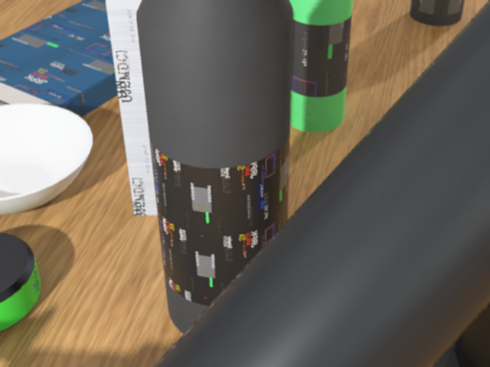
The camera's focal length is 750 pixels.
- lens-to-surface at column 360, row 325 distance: 21 cm
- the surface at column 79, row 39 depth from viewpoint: 85 cm
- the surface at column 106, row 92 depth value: 79 cm
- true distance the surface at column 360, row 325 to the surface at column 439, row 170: 5 cm
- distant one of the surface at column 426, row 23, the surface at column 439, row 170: The surface at column 426, row 23
